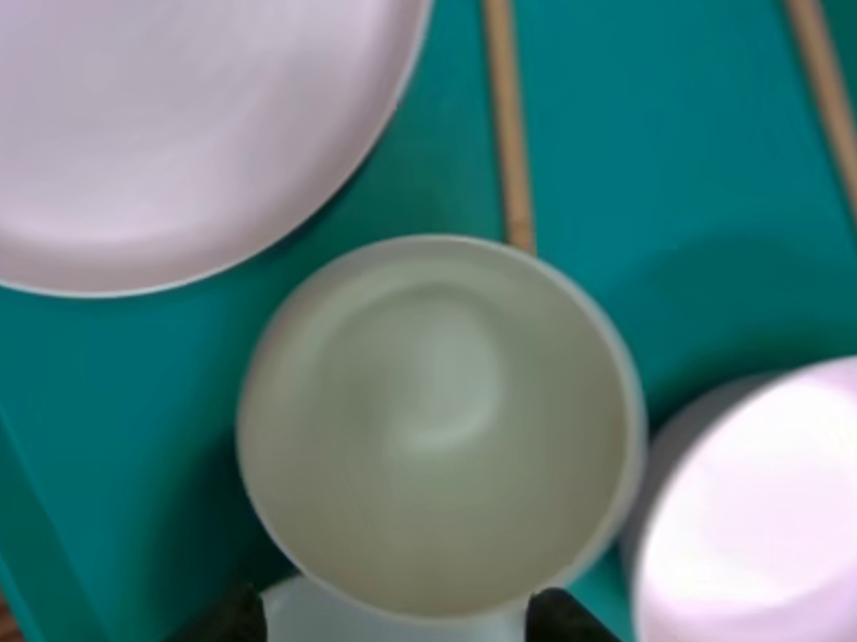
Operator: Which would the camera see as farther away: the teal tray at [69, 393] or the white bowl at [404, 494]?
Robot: The teal tray.
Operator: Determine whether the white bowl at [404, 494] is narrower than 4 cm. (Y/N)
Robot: N.
